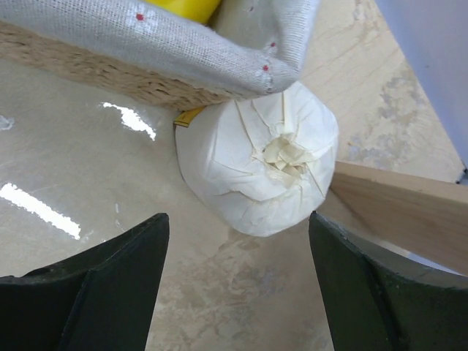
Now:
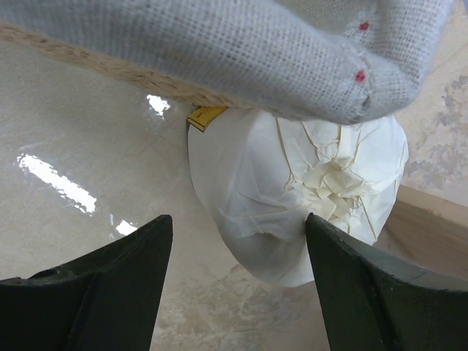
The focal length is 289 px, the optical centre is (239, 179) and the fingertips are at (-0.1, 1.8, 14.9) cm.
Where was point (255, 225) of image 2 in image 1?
[229, 185]
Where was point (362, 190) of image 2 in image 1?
[306, 157]
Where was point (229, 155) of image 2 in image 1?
[208, 136]
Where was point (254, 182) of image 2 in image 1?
[226, 153]
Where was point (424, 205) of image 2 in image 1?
[365, 176]
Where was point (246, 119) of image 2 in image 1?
[217, 111]
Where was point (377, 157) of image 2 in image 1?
[314, 133]
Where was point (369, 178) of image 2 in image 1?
[309, 147]
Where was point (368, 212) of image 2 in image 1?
[313, 175]
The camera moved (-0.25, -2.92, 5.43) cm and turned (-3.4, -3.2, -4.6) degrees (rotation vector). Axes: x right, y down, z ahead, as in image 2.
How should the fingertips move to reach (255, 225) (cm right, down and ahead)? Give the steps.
In image 1: (229, 185)
Lens distortion: small
Without the rotation = (229, 185) rotated by (3.4, 3.2, 4.6) degrees = (245, 168)
Shift in y = 168 - 225 = -57 px
Pixels from centre = 168 - 179 = -11 px
Depth = (focal length * move down - pixels from centre * move ahead) / shift = (289 * (-2.92) - (-11) * 5.43) / (-57) = (-843.88 - (-59.73)) / (-57) = -784.15 / (-57) = 13.8 cm
Right of the camera = (x - centre x) * depth / focal length = (255 - 239) * 13.8 / 289 = 0.8 cm
Down from the camera = (y - centre y) * depth / focal length = (225 - 179) * 13.8 / 289 = 2.2 cm
Offset = (right, down, depth) - fingertips = (0.8, 2.2, 13.8) - (-0.1, 1.8, 14.9) = (0.9, 0.4, -1.1) cm
Is that point where the fingertips would close? yes
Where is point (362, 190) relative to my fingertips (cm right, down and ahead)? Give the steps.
In image 1: (306, 157)
Lens distortion: small
Without the rotation = (306, 157) rotated by (3.4, 3.2, 4.6) degrees = (326, 145)
Shift in y = 145 - 190 = -45 px
Pixels from centre = 145 - 179 = -34 px
Depth = (focal length * move down - pixels from centre * move ahead) / shift = (289 * (-2.92) - (-34) * 5.43) / (-45) = (-843.88 - (-184.62)) / (-45) = -659.26 / (-45) = 14.7 cm
Right of the camera = (x - centre x) * depth / focal length = (362 - 239) * 14.7 / 289 = 6.3 cm
Down from the camera = (y - centre y) * depth / focal length = (190 - 179) * 14.7 / 289 = 0.6 cm
Offset = (right, down, depth) - fingertips = (6.3, 0.6, 14.7) - (-0.1, 1.8, 14.9) = (6.4, -1.2, -0.2) cm
Is that point where the fingertips would close? no
